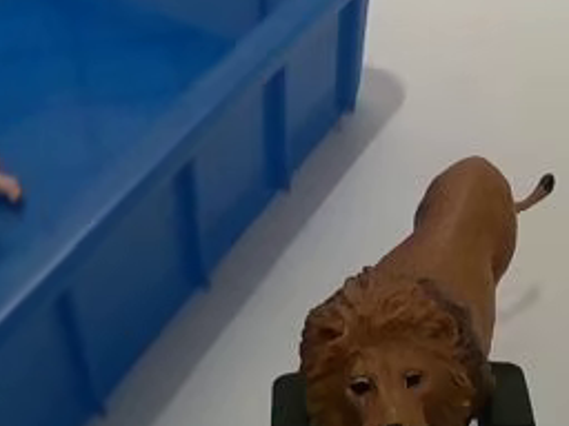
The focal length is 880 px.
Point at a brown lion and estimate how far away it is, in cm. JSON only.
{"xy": [394, 347], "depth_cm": 15.4}
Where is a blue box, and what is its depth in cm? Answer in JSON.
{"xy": [127, 9], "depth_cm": 35.4}
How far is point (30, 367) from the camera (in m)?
0.191
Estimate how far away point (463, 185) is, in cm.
19.3
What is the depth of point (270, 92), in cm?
25.5
